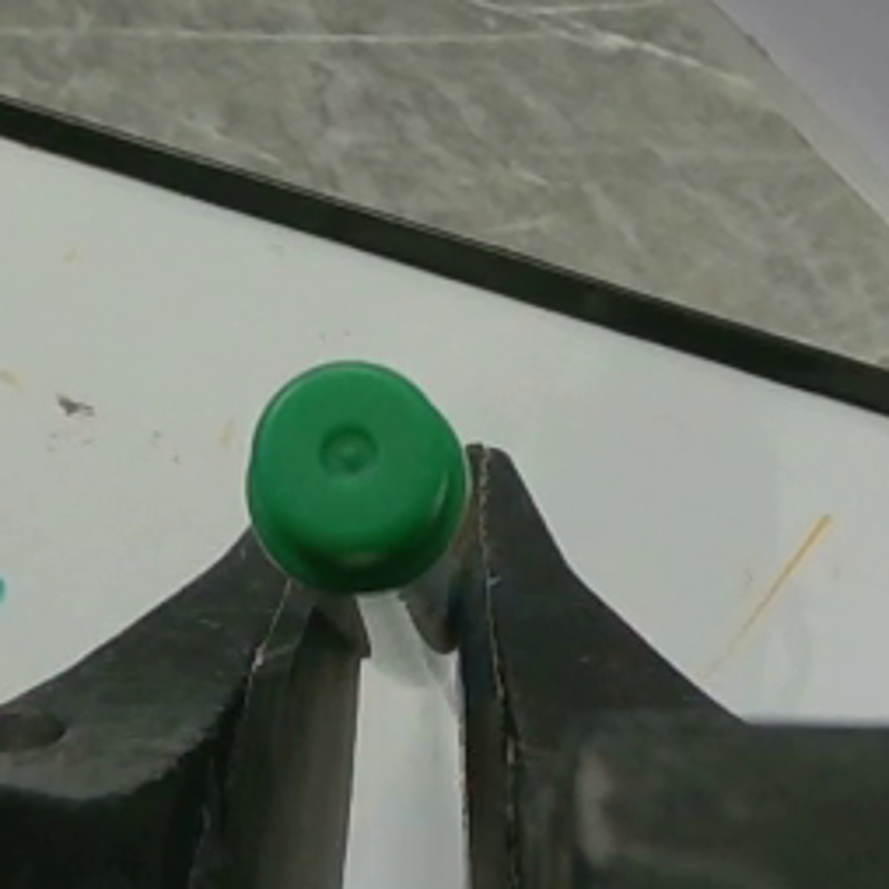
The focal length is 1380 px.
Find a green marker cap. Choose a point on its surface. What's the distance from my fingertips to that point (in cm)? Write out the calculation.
Where the fingertips would meet: at (412, 483), depth ~ 14.9 cm
Green marker cap: at (351, 460), depth ~ 9.6 cm
Forward = object depth - fingertip depth = 9.6 - 14.9 = -5.3 cm
Right of the fingertips ~ -0.2 cm
Down from the fingertips ~ -0.8 cm
Total distance = sqrt(forward**2 + right**2 + down**2) = sqrt((-5.3)**2 + (-0.2)**2 + (-0.8)**2) = 5.4 cm
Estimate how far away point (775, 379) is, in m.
0.187
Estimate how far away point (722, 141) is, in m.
0.572
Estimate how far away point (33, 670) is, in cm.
20.1
